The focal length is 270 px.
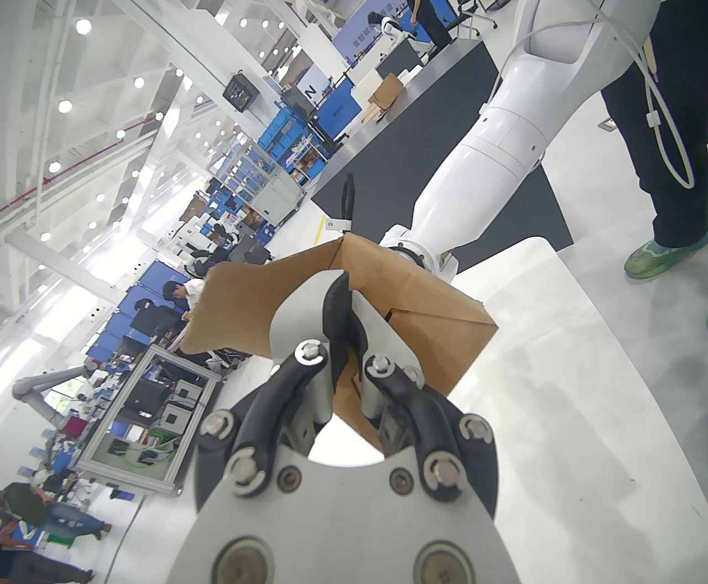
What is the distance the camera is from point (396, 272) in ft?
0.413

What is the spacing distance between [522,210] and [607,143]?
2.765 feet

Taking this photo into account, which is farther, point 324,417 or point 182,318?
point 182,318

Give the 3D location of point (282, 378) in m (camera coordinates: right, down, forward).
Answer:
(-0.019, 0.025, 0.081)

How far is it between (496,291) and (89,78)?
644.6cm

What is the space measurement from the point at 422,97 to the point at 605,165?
113.8 cm

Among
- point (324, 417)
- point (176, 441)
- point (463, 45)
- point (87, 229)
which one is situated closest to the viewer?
point (324, 417)

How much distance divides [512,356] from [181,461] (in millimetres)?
3130

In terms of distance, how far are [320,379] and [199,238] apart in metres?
4.911

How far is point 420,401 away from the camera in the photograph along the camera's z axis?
0.244 feet

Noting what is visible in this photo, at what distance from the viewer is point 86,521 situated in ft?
9.707

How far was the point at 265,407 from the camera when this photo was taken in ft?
0.238

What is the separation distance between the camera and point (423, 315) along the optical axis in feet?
0.398

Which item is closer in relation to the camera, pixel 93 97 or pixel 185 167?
pixel 93 97

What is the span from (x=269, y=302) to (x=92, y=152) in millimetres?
7309

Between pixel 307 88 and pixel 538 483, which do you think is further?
pixel 307 88

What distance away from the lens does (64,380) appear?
2.382m

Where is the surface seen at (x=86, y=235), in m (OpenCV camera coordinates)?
(-5.712, -1.314, 5.474)

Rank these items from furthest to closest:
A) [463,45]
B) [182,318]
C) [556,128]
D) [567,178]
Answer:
[182,318] → [567,178] → [463,45] → [556,128]

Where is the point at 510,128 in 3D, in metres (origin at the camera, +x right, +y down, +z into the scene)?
(0.175, -0.178, 0.268)

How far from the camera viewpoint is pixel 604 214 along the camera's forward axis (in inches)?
42.84

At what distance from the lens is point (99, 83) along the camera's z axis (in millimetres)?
3935

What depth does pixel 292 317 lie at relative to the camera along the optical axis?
0.102 meters
